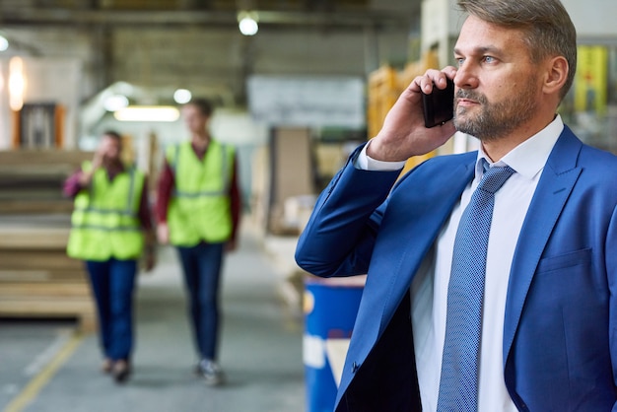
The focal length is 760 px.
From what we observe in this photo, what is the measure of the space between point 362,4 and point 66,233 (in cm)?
821

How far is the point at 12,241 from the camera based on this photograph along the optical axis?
280 inches

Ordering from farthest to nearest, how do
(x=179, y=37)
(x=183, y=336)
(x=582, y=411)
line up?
(x=179, y=37) > (x=183, y=336) > (x=582, y=411)

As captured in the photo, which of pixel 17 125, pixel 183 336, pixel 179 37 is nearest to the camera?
pixel 183 336

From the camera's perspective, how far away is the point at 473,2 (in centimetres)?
142

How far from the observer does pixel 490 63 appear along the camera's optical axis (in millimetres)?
1418

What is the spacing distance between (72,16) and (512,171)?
1240 cm

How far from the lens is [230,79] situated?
687 inches

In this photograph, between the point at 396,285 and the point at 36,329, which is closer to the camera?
the point at 396,285

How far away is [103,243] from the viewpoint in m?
5.23

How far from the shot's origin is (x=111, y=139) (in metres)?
5.36

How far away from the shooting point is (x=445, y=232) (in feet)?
5.33

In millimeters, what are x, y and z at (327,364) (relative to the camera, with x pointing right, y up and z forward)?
(92, -760, 3641)

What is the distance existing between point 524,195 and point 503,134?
0.41 feet

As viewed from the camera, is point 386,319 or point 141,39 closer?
point 386,319

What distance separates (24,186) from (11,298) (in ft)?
3.56

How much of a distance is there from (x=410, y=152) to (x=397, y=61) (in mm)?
12934

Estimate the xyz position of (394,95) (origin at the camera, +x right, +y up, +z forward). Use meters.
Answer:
(0.51, 0.66, 4.52)

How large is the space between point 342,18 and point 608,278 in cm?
1197

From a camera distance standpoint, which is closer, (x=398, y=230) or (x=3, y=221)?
(x=398, y=230)

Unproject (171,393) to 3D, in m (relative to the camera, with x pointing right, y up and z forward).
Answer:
(-0.91, -1.24, 5.00)

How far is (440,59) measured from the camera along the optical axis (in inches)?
141

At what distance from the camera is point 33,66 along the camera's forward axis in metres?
9.59
